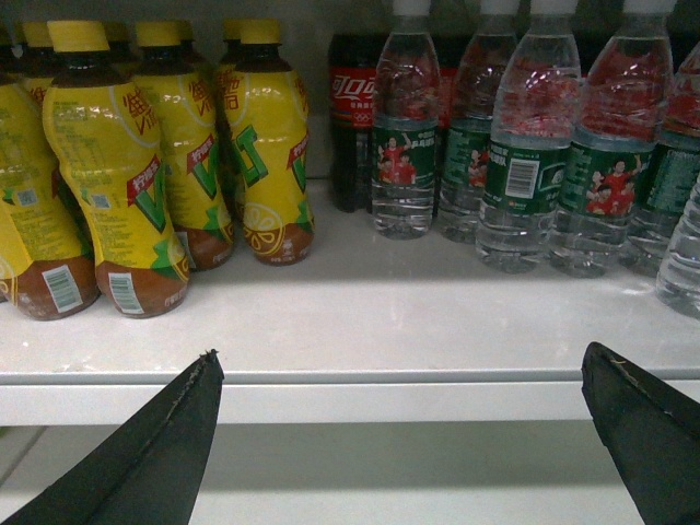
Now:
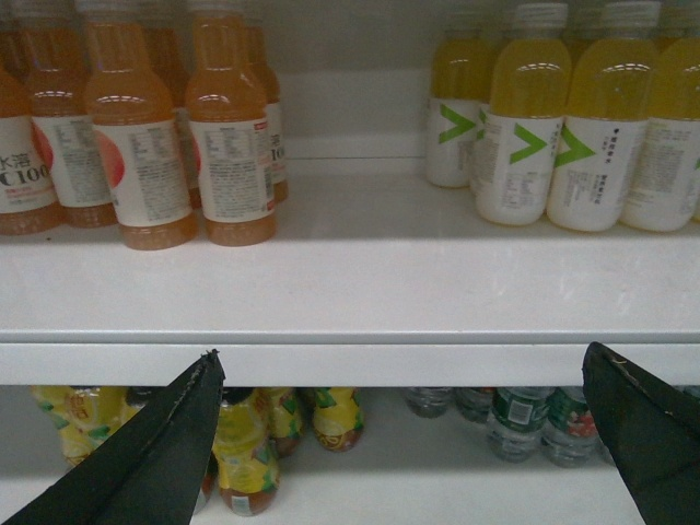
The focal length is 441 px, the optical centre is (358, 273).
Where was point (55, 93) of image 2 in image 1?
out of view
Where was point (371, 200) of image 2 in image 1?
out of view
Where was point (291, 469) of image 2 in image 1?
[213, 281]
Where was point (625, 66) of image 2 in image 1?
out of view
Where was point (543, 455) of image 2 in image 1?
[551, 270]
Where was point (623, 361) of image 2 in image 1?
on the gripper
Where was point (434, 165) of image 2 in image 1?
out of view
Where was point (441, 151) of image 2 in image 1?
out of view
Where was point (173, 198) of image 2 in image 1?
out of view
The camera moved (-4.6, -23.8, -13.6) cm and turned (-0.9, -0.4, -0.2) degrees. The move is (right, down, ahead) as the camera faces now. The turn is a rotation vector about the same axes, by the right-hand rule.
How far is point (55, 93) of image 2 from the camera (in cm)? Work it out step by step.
Match in image 1: out of view, so can't triangulate
Depth by eye ≈ 37.2 cm
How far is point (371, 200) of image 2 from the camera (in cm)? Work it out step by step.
Match in image 1: out of view, so can't triangulate
Depth by eye ≈ 48.8 cm
